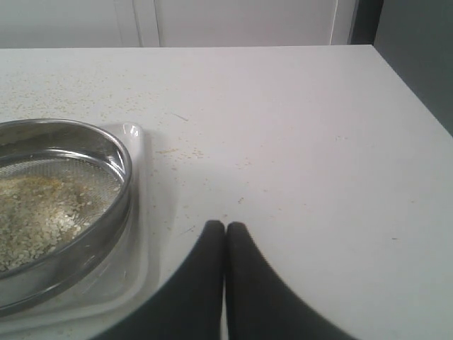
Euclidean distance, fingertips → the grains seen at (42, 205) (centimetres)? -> Estimated at 27.7 cm.
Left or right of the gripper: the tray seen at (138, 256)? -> For the tray seen at (138, 256), it's left.
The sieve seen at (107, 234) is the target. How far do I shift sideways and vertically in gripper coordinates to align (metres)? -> Go 0.096 m to the left and 0.092 m down.
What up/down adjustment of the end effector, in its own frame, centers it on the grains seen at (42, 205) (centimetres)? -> Move 9.1 cm down.
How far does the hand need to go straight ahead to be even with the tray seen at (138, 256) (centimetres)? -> Approx. 15.8 cm.
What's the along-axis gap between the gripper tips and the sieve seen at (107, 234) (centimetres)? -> 15.0 cm forward.
